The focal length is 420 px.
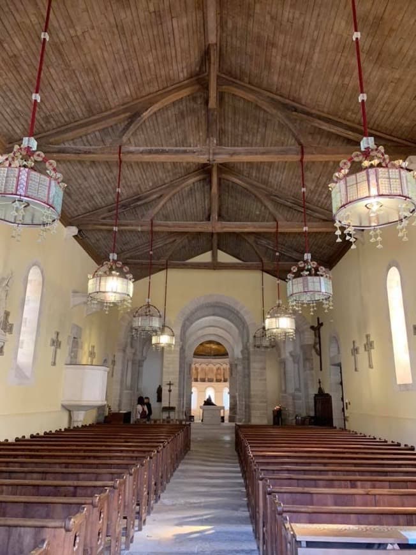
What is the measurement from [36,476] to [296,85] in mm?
7851

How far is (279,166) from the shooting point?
10914 millimetres

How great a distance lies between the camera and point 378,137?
8305 millimetres

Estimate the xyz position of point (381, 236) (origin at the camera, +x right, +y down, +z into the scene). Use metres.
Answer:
(4.08, -0.97, 9.88)

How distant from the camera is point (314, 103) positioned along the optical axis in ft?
27.3

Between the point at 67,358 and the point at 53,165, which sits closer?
the point at 53,165

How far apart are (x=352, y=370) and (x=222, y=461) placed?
4.61m

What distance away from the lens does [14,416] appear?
870cm

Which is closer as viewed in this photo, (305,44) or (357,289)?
(305,44)

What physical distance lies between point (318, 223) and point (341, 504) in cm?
894

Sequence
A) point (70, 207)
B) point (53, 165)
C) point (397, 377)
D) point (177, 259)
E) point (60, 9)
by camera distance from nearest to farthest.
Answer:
point (53, 165) → point (60, 9) → point (397, 377) → point (70, 207) → point (177, 259)

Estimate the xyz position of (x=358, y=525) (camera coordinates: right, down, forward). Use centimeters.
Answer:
(96, 158, 267)

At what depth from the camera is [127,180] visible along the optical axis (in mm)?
11312

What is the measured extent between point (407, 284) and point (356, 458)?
3.92 m

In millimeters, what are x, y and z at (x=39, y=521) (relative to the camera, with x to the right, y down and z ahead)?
(-1026, 1489, 2559)

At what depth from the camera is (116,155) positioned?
336 inches

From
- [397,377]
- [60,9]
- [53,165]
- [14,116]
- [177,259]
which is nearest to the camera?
[53,165]

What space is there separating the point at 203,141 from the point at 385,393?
25.4ft

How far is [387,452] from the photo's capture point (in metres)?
6.71

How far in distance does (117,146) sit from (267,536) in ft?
23.9

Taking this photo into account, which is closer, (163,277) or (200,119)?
(200,119)

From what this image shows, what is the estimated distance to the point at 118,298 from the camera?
8820 millimetres

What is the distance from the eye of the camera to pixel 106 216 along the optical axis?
12.2 meters
